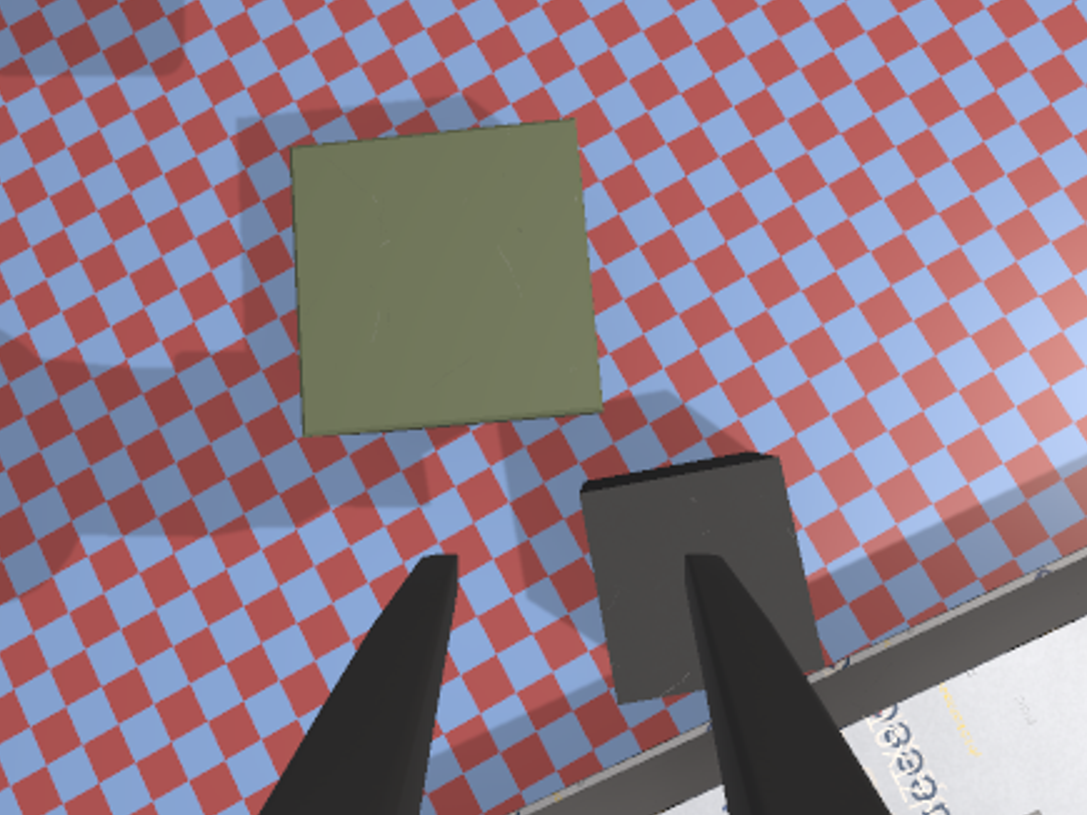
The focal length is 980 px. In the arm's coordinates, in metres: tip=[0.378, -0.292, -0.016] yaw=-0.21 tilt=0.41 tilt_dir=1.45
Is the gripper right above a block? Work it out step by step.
Block: at (655, 546)
Going straight down, the gripper lands at: (583, 517)
Offset right in the image ≈ 0.015 m
Offset up in the image ≈ -0.001 m
Image right, in the arm's axes = (cos(yaw), sin(yaw)) = (cos(-0.21), sin(-0.21)) = (0.978, -0.208)
Image up, in the arm's axes = (-sin(yaw), cos(yaw)) = (0.208, 0.978)
Move = offset right · image right + offset up · image up = 0.015 · (0.978, -0.208) + (-0.001) · (0.208, 0.978) = (0.014, -0.004) m
Target = tip + move = (0.378, -0.292) + (0.014, -0.004) = (0.392, -0.296) m
Distance to move = √(0.014² + (-0.004)²) = 0.015 m
Lined up (within 0.02 m)? 0.015 < 0.02, so yes
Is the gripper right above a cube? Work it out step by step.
Cube: at (443, 281)
Going straight down, the gripper lands at: (583, 517)
Offset right in the image ≈ -0.022 m
Offset up in the image ≈ 0.044 m
Image right, in the arm's axes = (cos(yaw), sin(yaw)) = (cos(-0.21), sin(-0.21)) = (0.978, -0.208)
Image up, in the arm's axes = (-sin(yaw), cos(yaw)) = (0.208, 0.978)
Move = offset right · image right + offset up · image up = -0.022 · (0.978, -0.208) + 0.044 · (0.208, 0.978) = (-0.012, 0.048) m
Target = tip + move = (0.378, -0.292) + (-0.012, 0.048) = (0.366, -0.244) m
Distance to move = √((-0.012)² + 0.048²) = 0.049 m
Lined up (within 0.02 m)? 0.049 ≥ 0.02, so no
